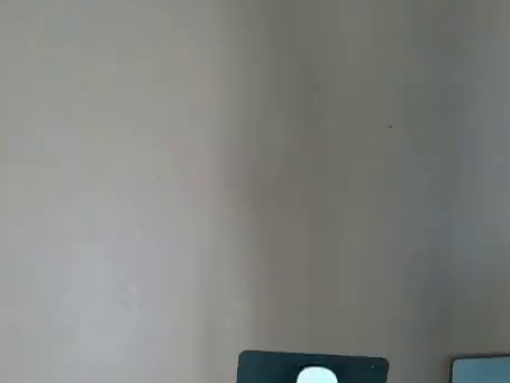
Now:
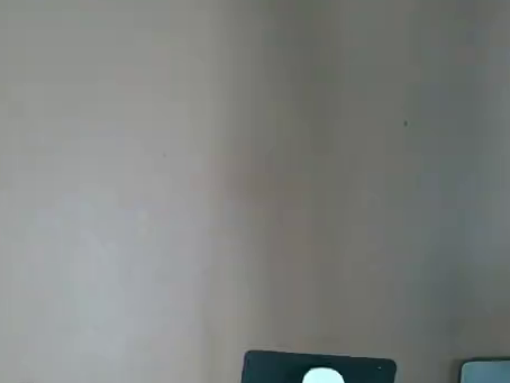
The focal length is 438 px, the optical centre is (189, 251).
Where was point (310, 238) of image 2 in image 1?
[302, 240]
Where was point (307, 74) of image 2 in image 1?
[295, 82]
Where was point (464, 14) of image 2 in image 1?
[444, 23]
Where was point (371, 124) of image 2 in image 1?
[358, 128]
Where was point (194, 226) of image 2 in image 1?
[189, 229]
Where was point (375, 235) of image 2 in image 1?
[365, 236]
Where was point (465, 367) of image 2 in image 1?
[456, 365]
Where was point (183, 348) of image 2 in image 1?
[180, 349]
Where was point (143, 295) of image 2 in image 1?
[140, 297]
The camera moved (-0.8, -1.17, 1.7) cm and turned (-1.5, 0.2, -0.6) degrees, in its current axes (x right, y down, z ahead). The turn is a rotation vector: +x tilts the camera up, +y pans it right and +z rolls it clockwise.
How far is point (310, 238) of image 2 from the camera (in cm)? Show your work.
Same point in image 1: (302, 240)
Lens distortion: small
With the camera's turn undone = (302, 240) rotated by (1.5, -0.2, 0.6) degrees = (301, 230)
Disparity in x = 301 - 310 = -9 px, too small to triangulate
Depth ≈ 55.2 cm
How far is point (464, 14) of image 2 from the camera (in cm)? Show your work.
Same point in image 1: (444, 23)
Lens distortion: small
With the camera's turn undone = (444, 23) rotated by (1.5, -0.2, 0.6) degrees = (448, 11)
Disparity in x = 448 - 464 = -16 px
Pixels from centre = 448 - 189 = 259 px
Depth = (focal length · move right - pixels from centre · move ahead) / disparity = (438 · (-0.8) - 259 · 1.7) / (-16) = (-350.4 - 440.3) / (-16) = -790.7 / (-16) = 49.4 cm
